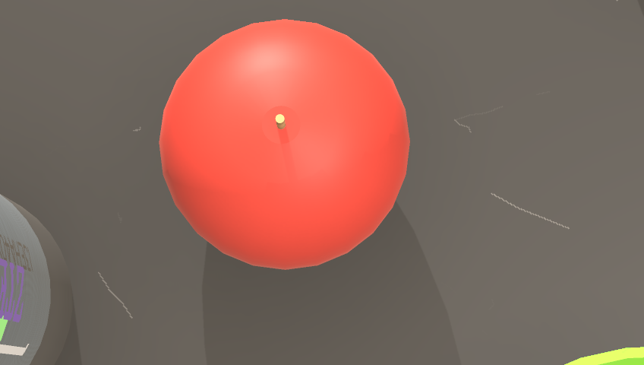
Quick one: depth of point (167, 74)?
51.4 cm
Check whether the distance from the camera to point (52, 361) is below 100 cm. True or false?
True
distance from camera to point (181, 115)?
45.2 cm
